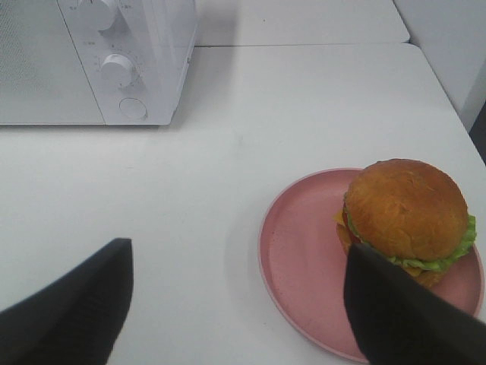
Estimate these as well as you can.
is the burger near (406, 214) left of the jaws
no
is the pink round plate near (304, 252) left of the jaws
no
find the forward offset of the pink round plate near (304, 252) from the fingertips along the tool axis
23.4 centimetres
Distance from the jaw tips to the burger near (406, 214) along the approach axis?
16.8 centimetres
